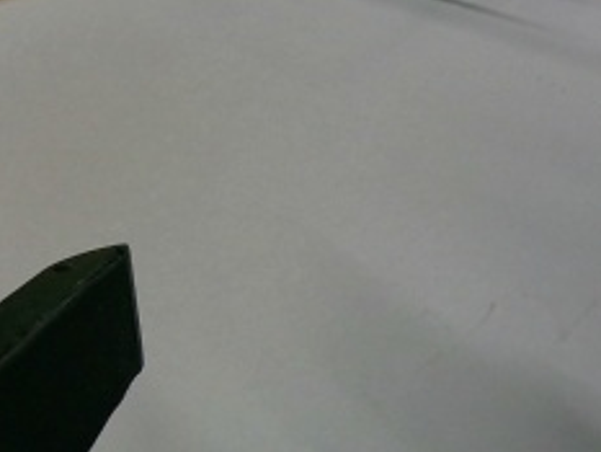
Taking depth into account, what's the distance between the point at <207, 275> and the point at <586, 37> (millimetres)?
157mm
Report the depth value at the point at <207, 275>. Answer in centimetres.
17.6cm
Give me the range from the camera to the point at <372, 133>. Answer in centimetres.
19.3cm
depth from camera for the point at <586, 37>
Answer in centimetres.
19.3cm
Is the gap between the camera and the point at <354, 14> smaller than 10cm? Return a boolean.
false
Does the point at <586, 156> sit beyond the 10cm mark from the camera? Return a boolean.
true
